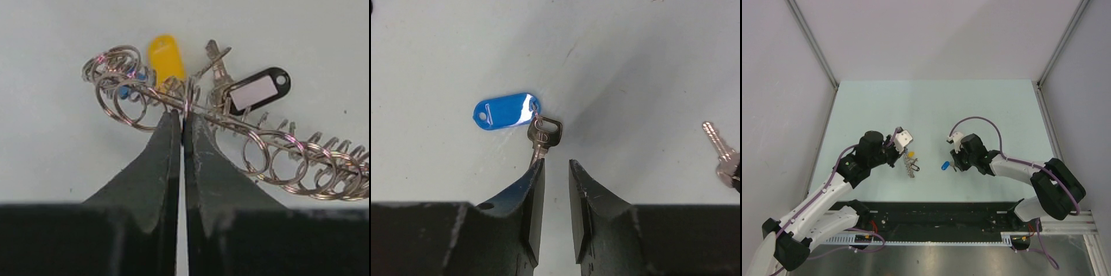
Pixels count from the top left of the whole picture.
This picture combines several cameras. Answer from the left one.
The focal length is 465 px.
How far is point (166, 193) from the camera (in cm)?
8.7
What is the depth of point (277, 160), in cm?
30.7
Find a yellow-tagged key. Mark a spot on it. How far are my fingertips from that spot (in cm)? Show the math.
Where the fingertips would meet: at (182, 125), depth ≈ 14.9 cm
Yellow-tagged key: at (166, 59), depth ≈ 31.5 cm
Ahead = object depth − fingertip depth = 31.5 − 14.9 = 16.6 cm
Right of the fingertips ≈ -1.3 cm
Down from the fingertips ≈ -2.5 cm
Distance = √(ahead² + right² + down²) = √(16.6² + (-1.3)² + (-2.5)²) = 16.8 cm
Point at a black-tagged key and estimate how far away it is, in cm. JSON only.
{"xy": [259, 90], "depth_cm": 31.2}
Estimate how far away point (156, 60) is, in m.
0.32
